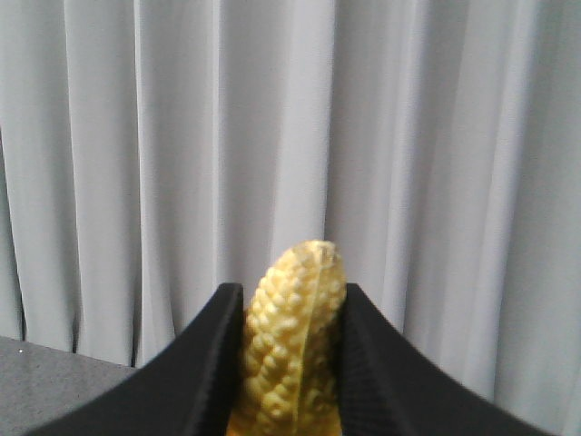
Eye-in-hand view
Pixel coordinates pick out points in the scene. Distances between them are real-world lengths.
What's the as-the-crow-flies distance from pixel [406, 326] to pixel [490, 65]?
15.0in

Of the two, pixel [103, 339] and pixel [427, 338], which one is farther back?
pixel [103, 339]

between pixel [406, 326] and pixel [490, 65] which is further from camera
pixel [406, 326]

